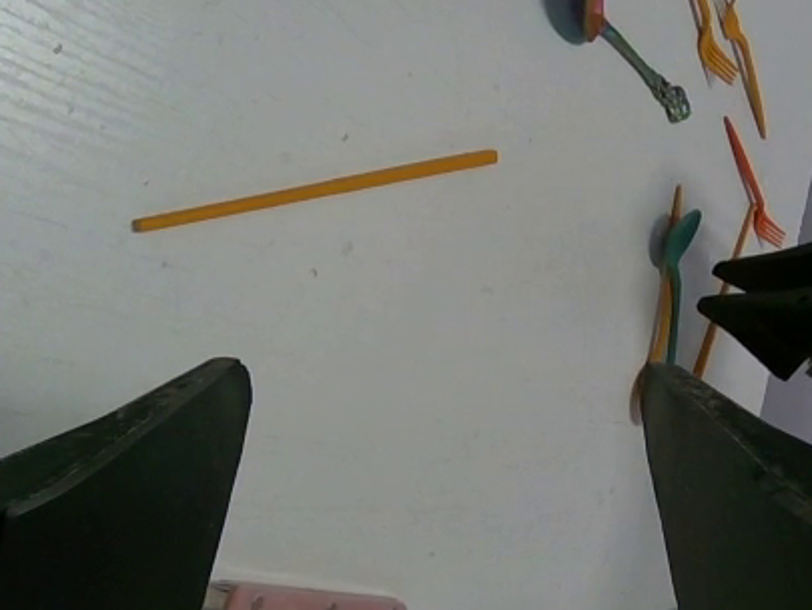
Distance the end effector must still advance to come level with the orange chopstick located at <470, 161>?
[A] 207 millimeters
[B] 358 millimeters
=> A
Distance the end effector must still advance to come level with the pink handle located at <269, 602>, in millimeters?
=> 19 millimeters.
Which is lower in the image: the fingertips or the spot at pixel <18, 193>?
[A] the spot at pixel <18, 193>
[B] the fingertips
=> B
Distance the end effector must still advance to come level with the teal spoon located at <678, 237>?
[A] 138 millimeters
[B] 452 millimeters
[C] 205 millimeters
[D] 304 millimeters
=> D
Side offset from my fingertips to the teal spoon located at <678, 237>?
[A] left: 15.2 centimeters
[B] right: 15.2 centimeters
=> B
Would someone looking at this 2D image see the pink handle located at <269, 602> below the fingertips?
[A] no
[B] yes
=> B
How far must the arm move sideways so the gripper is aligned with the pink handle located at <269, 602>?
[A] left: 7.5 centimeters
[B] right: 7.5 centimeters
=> A
